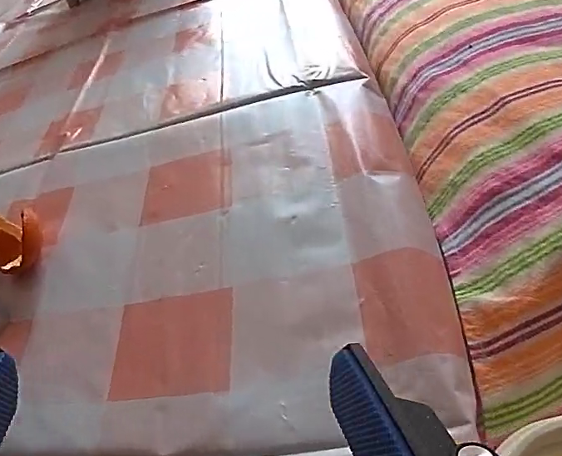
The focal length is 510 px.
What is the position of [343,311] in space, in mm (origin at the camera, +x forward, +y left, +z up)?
(217, -28, -35)

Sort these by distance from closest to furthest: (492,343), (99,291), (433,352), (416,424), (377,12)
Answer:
(416,424)
(433,352)
(492,343)
(99,291)
(377,12)

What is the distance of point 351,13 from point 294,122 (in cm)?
24.8

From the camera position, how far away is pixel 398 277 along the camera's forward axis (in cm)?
22.2

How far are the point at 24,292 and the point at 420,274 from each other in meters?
0.215

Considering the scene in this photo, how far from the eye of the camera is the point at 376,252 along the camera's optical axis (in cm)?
23.4

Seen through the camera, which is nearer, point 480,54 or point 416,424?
point 416,424

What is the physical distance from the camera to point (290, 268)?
0.240m

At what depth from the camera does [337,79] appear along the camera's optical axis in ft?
1.130

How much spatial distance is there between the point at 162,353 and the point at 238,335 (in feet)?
0.116

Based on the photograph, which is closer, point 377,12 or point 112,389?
point 112,389

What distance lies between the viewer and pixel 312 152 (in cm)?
29.7

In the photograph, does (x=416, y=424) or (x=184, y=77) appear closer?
(x=416, y=424)

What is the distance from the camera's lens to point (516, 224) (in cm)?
24.1

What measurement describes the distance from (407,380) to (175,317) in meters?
0.111

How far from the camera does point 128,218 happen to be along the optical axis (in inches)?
11.57

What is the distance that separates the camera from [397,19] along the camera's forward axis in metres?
0.412

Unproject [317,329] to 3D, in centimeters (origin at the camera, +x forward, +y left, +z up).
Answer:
(21.4, -1.6, -4.2)

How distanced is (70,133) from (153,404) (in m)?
0.269

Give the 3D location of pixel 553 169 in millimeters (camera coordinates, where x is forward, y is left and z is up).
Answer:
(244, -147, 30)

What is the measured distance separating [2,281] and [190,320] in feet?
0.451

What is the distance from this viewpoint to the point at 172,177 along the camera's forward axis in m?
0.311

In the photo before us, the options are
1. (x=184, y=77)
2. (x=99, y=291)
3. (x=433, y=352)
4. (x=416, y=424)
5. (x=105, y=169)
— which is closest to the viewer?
(x=416, y=424)
